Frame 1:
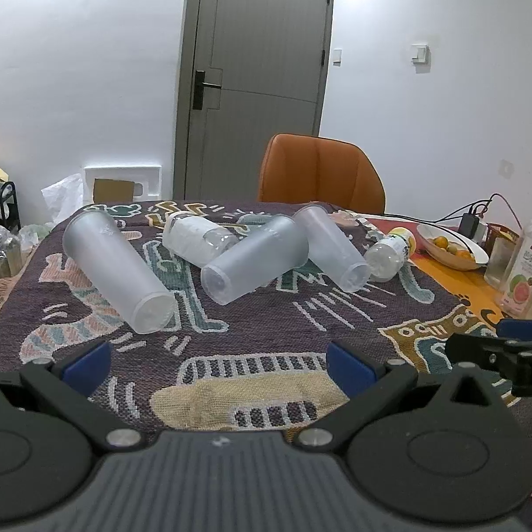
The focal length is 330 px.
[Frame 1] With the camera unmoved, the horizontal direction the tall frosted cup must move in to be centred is right.
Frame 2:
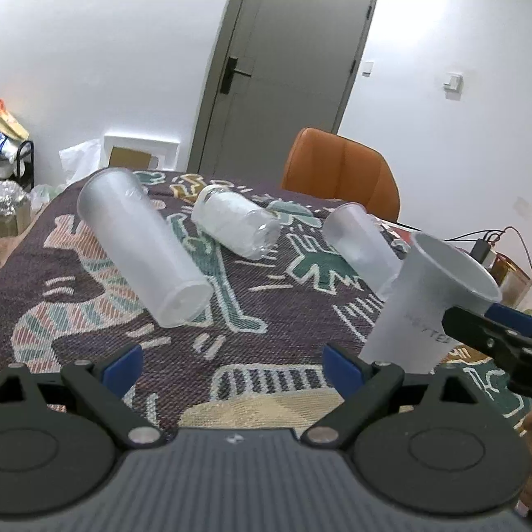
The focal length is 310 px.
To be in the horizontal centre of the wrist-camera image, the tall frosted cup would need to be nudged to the right.
